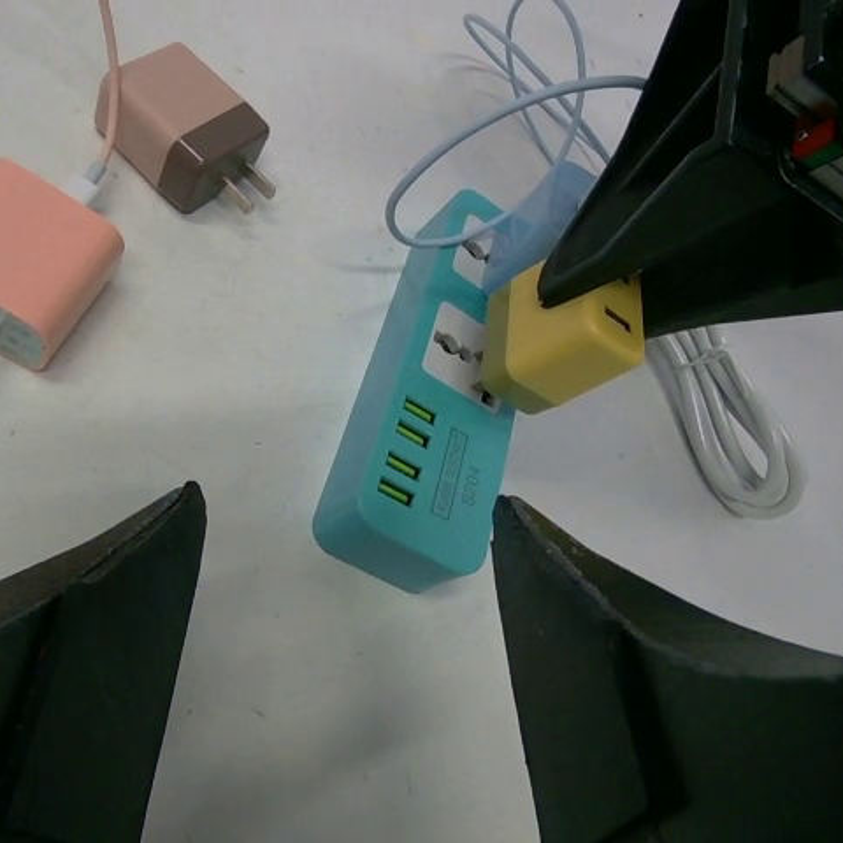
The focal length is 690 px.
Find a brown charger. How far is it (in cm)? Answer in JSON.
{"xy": [188, 130], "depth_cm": 22.5}
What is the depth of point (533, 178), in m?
0.362
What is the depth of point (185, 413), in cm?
21.7
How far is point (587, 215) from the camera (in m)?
0.194
